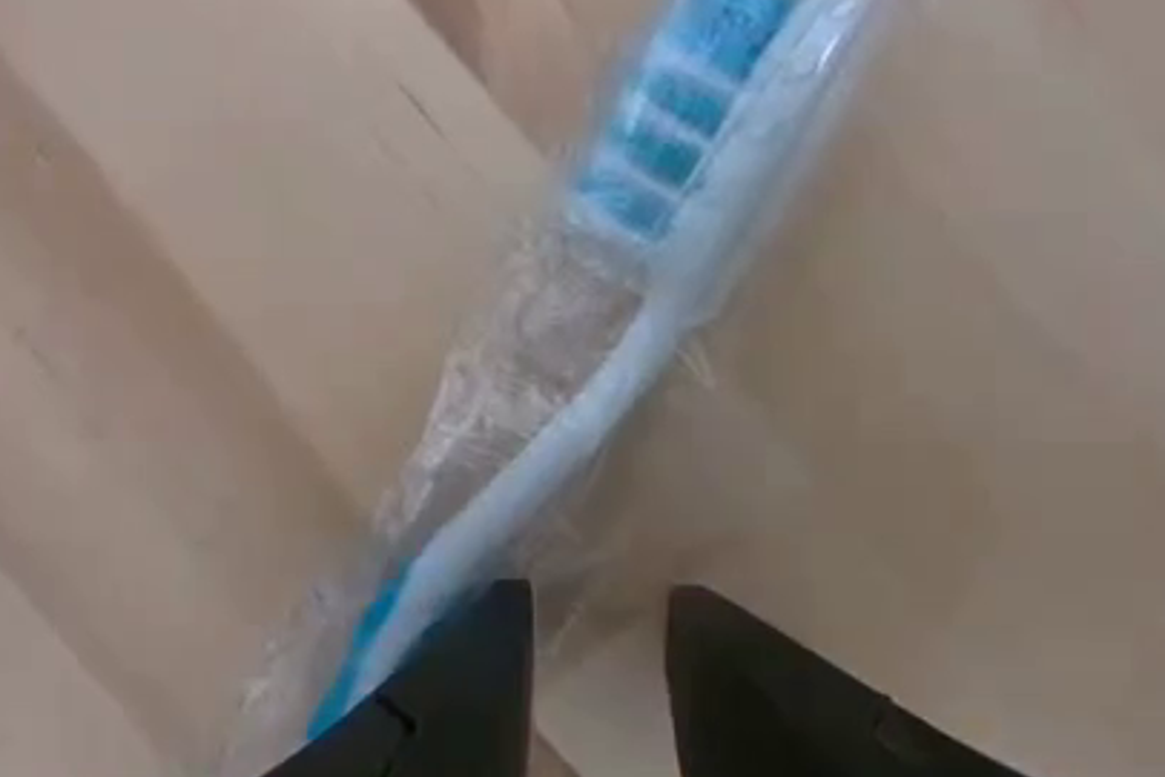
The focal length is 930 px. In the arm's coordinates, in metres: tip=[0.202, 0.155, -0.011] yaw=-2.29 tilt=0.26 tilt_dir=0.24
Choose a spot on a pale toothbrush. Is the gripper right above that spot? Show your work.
Pale toothbrush: at (566, 428)
Where the gripper would land: (625, 611)
Error right in the image ≈ -0.006 m
Error up in the image ≈ 0.024 m
Image right, in the arm's axes = (cos(yaw), sin(yaw)) = (cos(-2.29), sin(-2.29)) = (-0.659, -0.752)
Image up, in the arm's axes = (-sin(yaw), cos(yaw)) = (0.752, -0.659)
Move = error right × image right + error up × image up = -0.006 × (-0.659, -0.752) + 0.024 × (0.752, -0.659) = (0.022, -0.011) m
New position = tip + move = (0.202, 0.155) + (0.022, -0.011) = (0.224, 0.144) m
Distance to move = √(0.022² + (-0.011)²) = 0.025 m
Lined up (within 0.02 m)? 0.025 ≥ 0.02, so no
